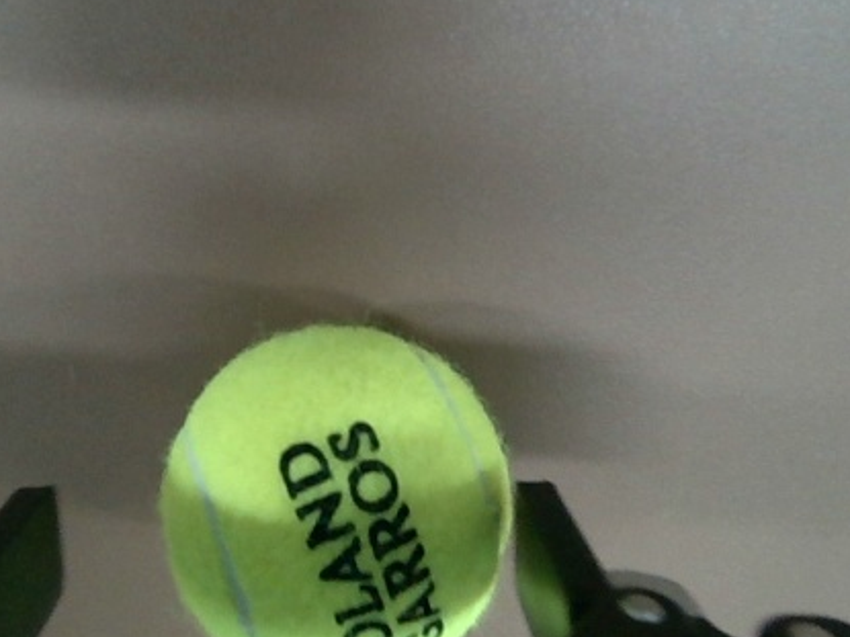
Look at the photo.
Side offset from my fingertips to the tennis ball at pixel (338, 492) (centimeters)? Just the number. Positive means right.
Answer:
+1.0
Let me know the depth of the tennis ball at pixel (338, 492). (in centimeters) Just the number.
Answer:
12.9
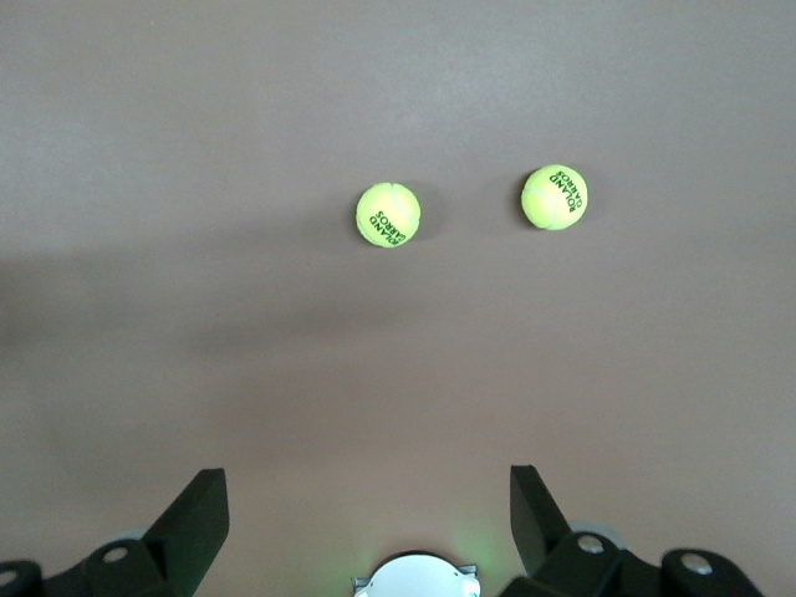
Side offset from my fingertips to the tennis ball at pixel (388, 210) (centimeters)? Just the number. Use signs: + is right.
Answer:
+0.2
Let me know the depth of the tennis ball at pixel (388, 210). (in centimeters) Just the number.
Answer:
48.9
